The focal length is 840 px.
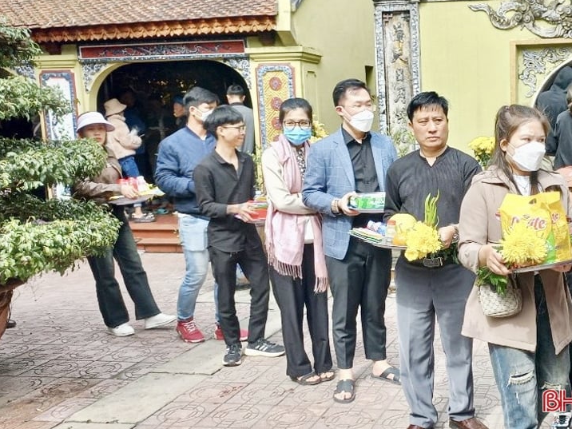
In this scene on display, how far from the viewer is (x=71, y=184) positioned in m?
5.74

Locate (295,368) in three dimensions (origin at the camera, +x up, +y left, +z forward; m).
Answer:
(-1.02, -0.06, 5.58)

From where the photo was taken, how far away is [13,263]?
4.76 m

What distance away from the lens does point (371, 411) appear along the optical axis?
195 inches

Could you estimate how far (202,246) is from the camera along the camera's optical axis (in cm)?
660

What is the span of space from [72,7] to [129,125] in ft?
7.89

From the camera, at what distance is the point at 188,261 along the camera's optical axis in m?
6.67

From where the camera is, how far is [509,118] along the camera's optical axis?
373 centimetres

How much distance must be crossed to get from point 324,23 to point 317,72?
98 cm

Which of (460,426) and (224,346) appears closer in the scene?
(460,426)

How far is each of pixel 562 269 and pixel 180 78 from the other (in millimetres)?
12737

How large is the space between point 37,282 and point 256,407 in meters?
5.95

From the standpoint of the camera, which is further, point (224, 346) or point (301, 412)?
point (224, 346)

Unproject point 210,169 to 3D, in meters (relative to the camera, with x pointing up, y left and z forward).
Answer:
(0.32, 0.54, 6.02)

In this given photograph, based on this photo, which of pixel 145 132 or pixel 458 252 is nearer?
pixel 458 252

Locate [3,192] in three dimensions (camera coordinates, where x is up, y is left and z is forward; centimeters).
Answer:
(15, 192, 571)

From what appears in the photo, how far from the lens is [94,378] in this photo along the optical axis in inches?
240

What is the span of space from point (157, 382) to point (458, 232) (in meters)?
2.78

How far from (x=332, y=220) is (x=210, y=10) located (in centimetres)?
801

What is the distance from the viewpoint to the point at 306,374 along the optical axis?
220 inches

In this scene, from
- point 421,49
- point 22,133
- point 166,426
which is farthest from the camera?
point 22,133

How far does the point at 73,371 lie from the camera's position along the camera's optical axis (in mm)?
6299

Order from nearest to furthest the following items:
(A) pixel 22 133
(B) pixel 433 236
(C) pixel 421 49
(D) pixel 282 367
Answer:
(B) pixel 433 236
(D) pixel 282 367
(C) pixel 421 49
(A) pixel 22 133
